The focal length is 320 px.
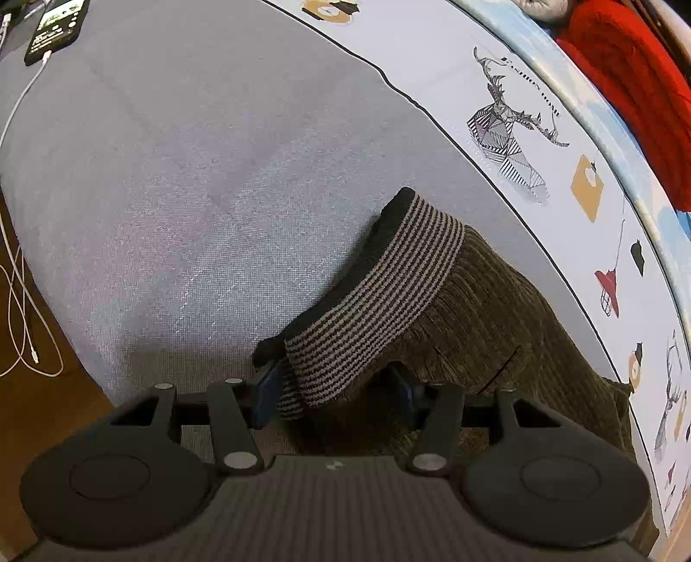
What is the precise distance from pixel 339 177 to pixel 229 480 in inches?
8.29

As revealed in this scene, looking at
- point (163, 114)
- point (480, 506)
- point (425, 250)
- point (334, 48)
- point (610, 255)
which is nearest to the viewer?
point (480, 506)

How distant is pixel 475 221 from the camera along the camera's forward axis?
0.251m

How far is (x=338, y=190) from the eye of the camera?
8.75 inches

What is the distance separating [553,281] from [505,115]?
0.661ft

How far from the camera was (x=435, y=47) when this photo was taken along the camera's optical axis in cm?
29.6

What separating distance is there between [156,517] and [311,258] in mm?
180

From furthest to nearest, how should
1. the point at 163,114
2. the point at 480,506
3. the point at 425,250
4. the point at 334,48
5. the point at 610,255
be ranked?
the point at 610,255 > the point at 334,48 > the point at 163,114 > the point at 425,250 > the point at 480,506

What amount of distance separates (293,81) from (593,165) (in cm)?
44.9

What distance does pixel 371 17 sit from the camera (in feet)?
0.920

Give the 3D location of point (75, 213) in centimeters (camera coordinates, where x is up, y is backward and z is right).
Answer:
(5.6, -16.9, -18.9)

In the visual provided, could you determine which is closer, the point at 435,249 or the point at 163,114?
the point at 435,249

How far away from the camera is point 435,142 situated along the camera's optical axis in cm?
25.7

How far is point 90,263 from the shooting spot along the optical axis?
168mm

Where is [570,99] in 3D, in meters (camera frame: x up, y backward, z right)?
(0.329, -0.364, 0.402)

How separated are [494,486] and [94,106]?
13.38 inches

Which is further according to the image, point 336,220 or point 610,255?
point 610,255

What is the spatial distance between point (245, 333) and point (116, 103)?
0.747 ft

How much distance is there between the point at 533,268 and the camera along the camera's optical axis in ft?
0.857

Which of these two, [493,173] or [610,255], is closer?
[493,173]

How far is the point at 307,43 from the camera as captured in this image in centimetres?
24.6

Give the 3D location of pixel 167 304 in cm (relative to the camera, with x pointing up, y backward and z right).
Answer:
(-0.9, -17.9, -10.5)

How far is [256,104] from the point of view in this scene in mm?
219
